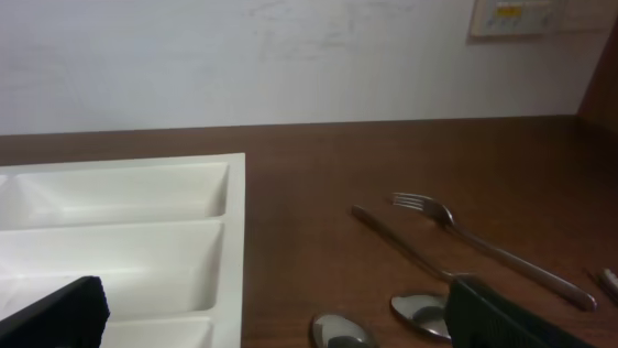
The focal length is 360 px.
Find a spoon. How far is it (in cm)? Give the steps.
Position in the image: (346, 345)
Edges: (312, 338), (373, 338)
Apparent size = 373 - 312 = 61 px
Physical size ≈ 4.6 cm
Distance = focal length · physical size / apparent size = 360 · 4.6 / 61 = 27.1 cm
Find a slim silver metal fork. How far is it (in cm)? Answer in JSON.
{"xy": [412, 202], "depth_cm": 41.2}
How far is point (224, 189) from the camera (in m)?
0.396
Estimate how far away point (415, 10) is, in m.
0.533
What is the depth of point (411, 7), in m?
0.530
